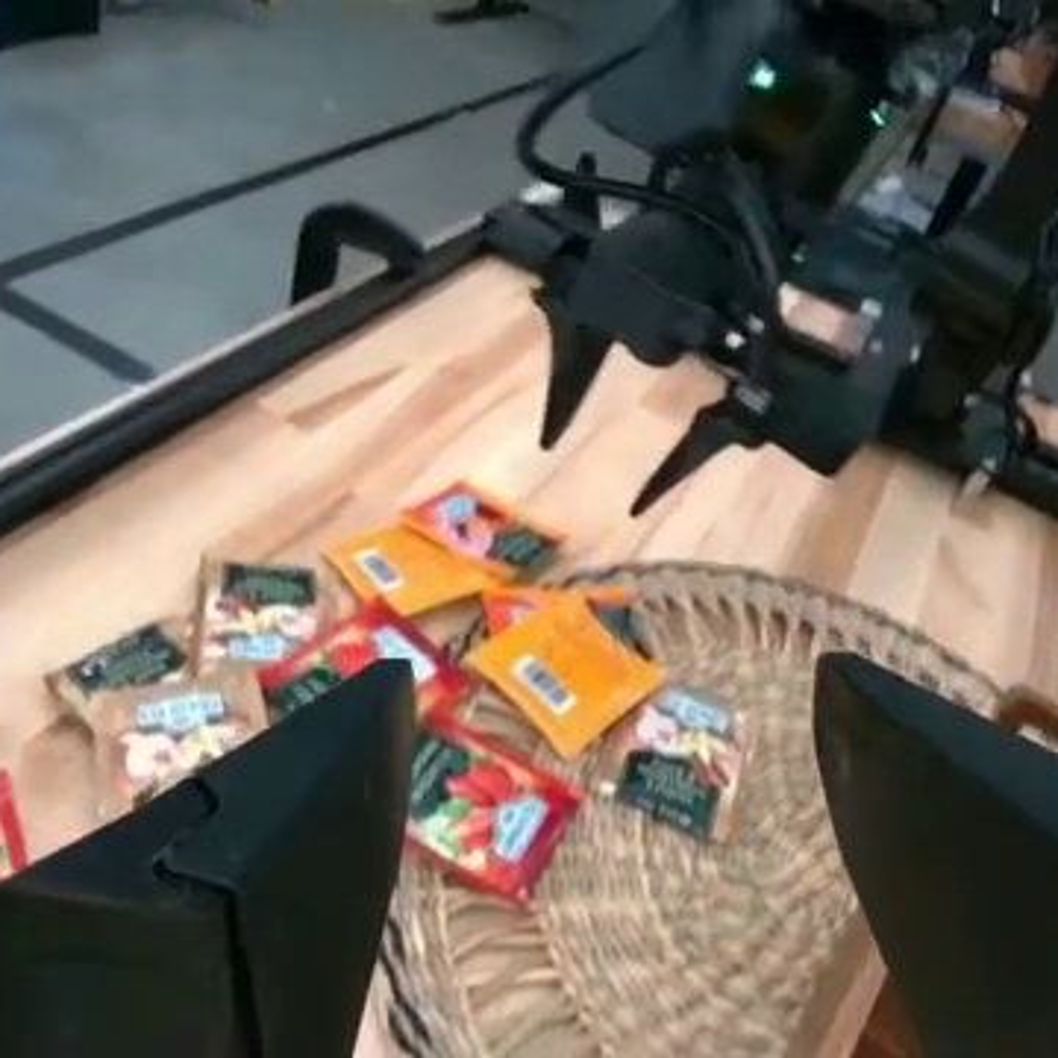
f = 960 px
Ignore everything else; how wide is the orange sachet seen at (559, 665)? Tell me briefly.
Somewhere near 0.065 m.

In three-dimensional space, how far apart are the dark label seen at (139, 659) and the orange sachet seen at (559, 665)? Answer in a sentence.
It comes to 0.184 m.

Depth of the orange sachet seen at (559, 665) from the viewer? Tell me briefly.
Looks like 0.441 m.

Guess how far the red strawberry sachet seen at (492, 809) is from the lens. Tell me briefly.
Looks like 0.382 m.

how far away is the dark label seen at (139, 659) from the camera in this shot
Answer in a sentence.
Its depth is about 0.403 m.

